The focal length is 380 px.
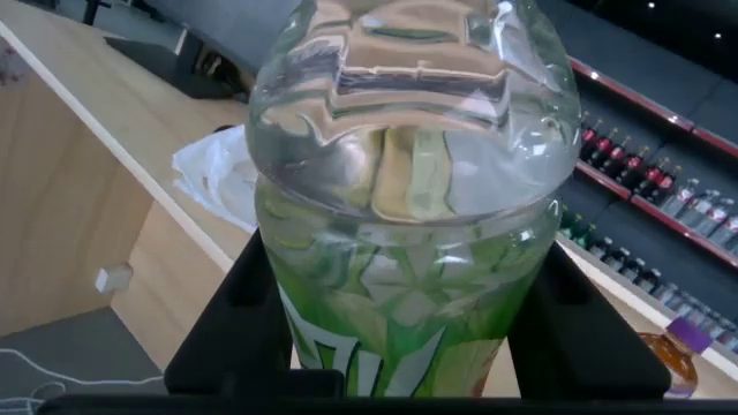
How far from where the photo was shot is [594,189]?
1974mm

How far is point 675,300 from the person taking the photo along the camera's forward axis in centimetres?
184.8

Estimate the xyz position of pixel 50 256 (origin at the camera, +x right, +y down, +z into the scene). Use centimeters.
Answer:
(-90.5, 14.1, 106.5)

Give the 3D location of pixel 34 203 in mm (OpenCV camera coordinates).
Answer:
(-847, -9, 949)

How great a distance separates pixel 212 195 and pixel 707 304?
229.5 centimetres

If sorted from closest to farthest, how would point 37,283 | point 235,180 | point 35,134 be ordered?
point 235,180 < point 35,134 < point 37,283

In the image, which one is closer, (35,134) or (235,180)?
(235,180)

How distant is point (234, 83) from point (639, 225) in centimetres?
198.2

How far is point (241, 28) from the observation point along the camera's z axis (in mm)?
844

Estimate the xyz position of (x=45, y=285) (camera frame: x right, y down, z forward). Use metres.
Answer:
(-0.955, 0.232, 1.108)

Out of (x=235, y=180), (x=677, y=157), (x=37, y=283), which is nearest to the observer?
(x=235, y=180)

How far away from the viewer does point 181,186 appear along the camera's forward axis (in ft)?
1.562

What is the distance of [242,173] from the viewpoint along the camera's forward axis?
0.617 meters

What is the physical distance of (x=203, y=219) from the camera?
458 millimetres

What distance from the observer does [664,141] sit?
1.786 metres

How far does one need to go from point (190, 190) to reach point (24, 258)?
900mm

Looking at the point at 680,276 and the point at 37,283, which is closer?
the point at 37,283

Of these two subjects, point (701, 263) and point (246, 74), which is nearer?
point (246, 74)

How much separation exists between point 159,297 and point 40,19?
34.54 inches

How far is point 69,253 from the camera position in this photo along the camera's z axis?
110.0 cm

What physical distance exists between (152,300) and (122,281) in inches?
4.77

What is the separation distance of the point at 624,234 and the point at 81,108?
7.333 feet

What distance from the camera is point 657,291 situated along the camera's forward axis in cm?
188.0
